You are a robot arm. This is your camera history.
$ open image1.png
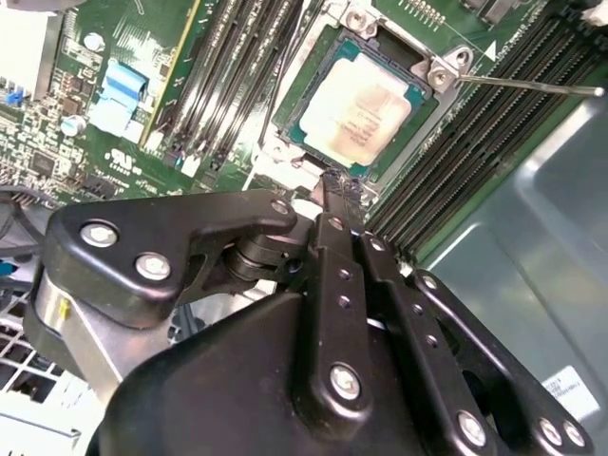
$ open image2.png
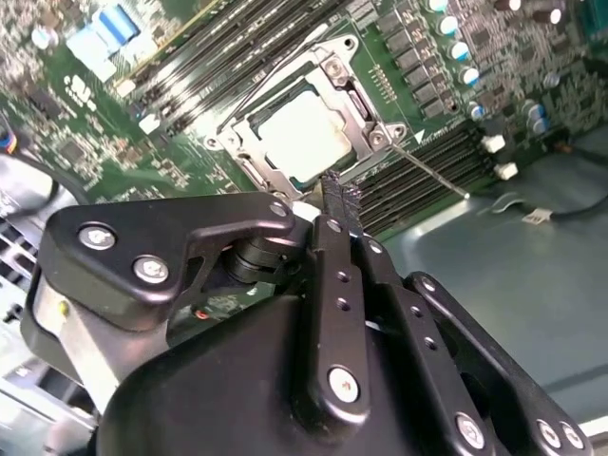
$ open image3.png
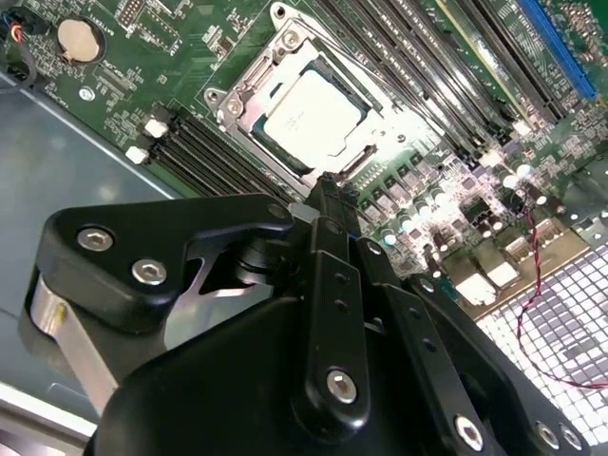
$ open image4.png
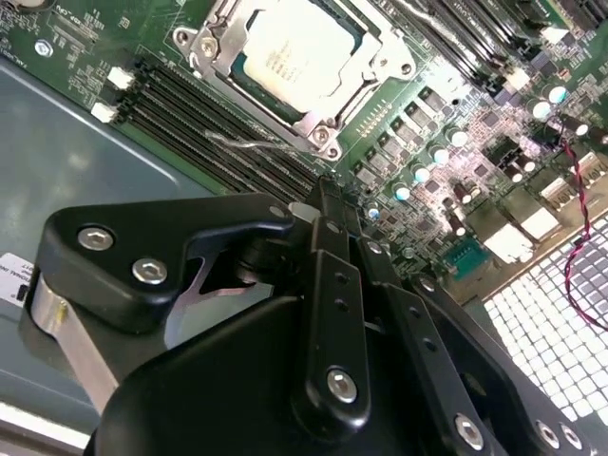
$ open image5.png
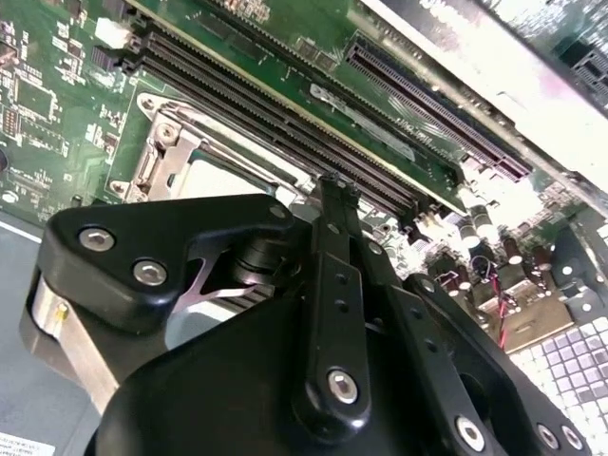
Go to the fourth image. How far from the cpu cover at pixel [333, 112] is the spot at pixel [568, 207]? 13.7 centimetres.
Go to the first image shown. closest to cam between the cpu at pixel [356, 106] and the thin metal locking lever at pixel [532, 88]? The thin metal locking lever.
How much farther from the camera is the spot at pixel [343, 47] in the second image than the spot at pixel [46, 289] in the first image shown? 12.3 centimetres.
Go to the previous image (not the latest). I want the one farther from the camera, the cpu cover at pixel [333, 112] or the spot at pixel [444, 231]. The spot at pixel [444, 231].
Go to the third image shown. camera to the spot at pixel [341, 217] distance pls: 13.7 centimetres.
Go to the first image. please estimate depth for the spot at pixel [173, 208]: 8.9 centimetres.
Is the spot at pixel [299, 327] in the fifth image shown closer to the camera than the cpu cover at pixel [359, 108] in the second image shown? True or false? True.
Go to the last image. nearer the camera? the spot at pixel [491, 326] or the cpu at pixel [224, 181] The cpu at pixel [224, 181].
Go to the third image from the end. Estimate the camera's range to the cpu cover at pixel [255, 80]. 19.7 centimetres.
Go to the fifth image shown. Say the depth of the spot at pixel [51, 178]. 19.7 centimetres.
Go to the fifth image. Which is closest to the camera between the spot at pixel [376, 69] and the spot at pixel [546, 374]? The spot at pixel [376, 69].
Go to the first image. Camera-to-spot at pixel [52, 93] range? 18.7 centimetres.
